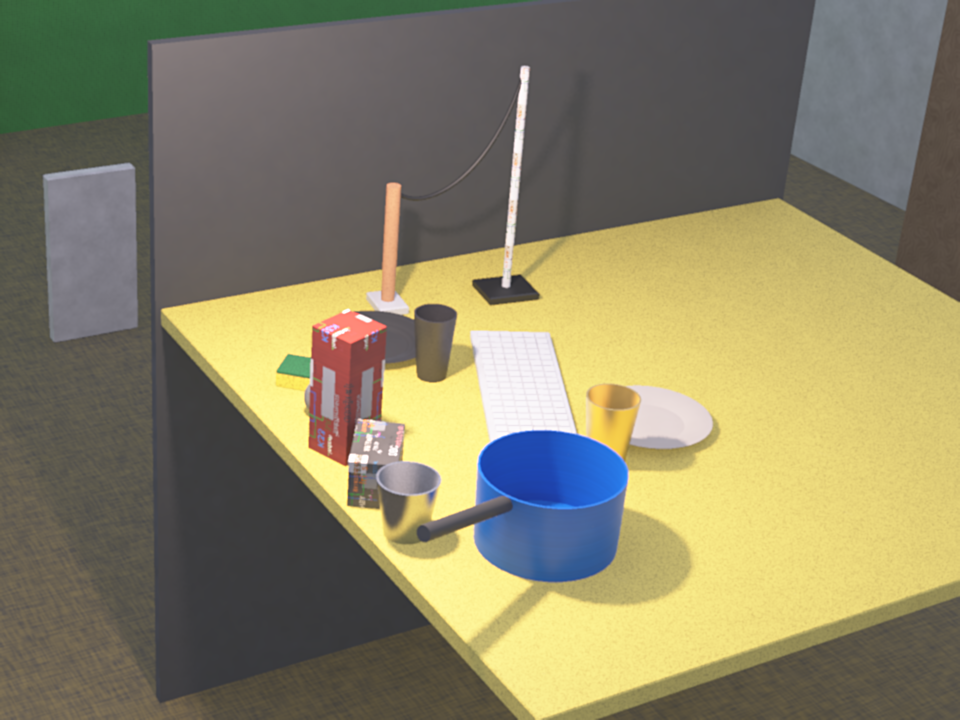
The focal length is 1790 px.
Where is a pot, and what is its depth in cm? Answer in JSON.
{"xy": [538, 528], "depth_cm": 228.2}
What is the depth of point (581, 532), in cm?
229.1
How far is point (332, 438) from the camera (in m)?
2.53
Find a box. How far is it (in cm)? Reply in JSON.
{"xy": [370, 458], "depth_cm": 242.2}
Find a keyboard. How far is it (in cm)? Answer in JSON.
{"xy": [520, 382], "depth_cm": 276.3}
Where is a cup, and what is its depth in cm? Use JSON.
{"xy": [433, 340], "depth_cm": 273.2}
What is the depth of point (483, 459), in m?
2.39
